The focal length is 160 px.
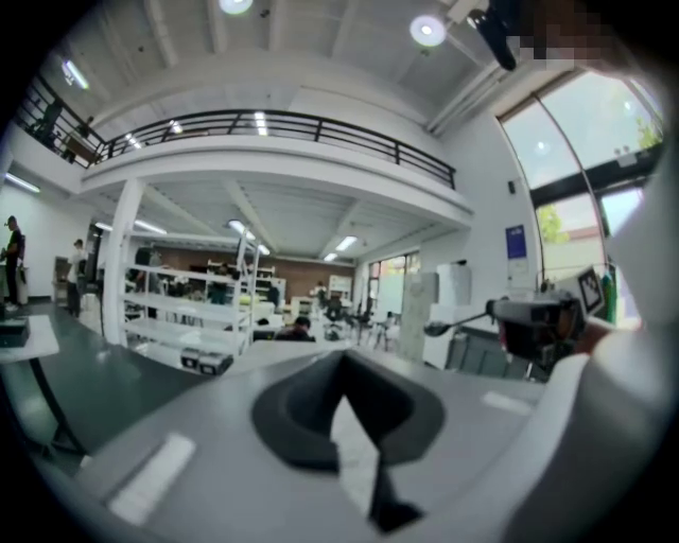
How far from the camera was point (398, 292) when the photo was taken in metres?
5.575

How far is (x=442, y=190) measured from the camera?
251.9 centimetres

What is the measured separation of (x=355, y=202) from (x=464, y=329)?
3.019m

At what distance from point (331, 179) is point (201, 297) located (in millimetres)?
7044

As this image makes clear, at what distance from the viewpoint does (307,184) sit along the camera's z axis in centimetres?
206.3

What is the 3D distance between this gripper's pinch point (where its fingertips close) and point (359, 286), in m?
6.458

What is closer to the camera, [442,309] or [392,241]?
[442,309]

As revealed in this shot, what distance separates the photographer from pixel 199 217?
13.020 feet

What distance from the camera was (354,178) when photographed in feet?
6.907

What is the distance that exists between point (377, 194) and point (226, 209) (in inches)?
152.17

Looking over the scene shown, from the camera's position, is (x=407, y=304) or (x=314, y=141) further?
(x=407, y=304)

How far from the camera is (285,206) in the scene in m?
3.423

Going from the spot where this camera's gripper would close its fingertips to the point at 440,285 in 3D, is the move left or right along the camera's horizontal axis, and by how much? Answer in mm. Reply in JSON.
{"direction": "right", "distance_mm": 2124}

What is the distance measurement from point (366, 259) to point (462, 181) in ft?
13.988

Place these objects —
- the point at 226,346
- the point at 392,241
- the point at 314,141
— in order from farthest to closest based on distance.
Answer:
the point at 392,241 > the point at 314,141 > the point at 226,346

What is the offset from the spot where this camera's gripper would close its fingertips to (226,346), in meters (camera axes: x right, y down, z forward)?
(-1.602, 0.966, 1.687)

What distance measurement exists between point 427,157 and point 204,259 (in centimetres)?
865.0

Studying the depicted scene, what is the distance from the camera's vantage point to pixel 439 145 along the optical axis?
124.76 inches

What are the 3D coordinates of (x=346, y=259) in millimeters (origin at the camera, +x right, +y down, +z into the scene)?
(162, -546, 6610)

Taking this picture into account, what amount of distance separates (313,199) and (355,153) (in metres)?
1.355

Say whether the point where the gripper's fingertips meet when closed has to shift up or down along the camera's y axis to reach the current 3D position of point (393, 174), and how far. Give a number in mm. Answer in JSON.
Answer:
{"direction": "up", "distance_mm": 1593}

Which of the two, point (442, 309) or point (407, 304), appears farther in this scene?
point (407, 304)

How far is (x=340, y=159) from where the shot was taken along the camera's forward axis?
198.7cm

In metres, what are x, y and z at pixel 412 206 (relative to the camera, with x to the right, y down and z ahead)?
(1.154, -1.099, 2.414)

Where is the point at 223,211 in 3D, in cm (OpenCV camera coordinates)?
(-327.8, -167.8, 364.2)

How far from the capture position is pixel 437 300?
3172 mm

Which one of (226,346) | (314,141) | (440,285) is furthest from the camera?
(440,285)
